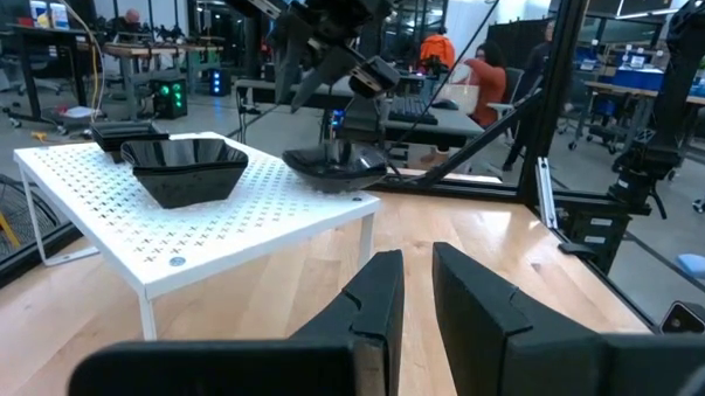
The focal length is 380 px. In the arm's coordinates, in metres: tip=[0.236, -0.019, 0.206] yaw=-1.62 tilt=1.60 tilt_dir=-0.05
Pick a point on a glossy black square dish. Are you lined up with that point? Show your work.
Glossy black square dish: at (188, 169)
Where the gripper would land if lowered straight down: below the image
Gap right in the image ≈ -0.153 m
Gap up in the image ≈ 0.185 m
Image right, in the arm's axes = (cos(yaw), sin(yaw)) = (cos(-1.62), sin(-1.62)) = (-0.049, -0.999)
Image up, in the arm's axes = (-sin(yaw), cos(yaw)) = (0.999, -0.049)
Move = gap right × image right + gap up × image up = -0.153 × (-0.049, -0.999) + 0.185 × (0.999, -0.049) = (0.192, 0.144) m
New position = tip + move = (0.236, -0.019) + (0.192, 0.144) = (0.428, 0.125) m
Length of the move = √(0.192² + 0.144²) = 0.240 m
Lined up (within 0.02 m)? 0.240 ≥ 0.02, so no
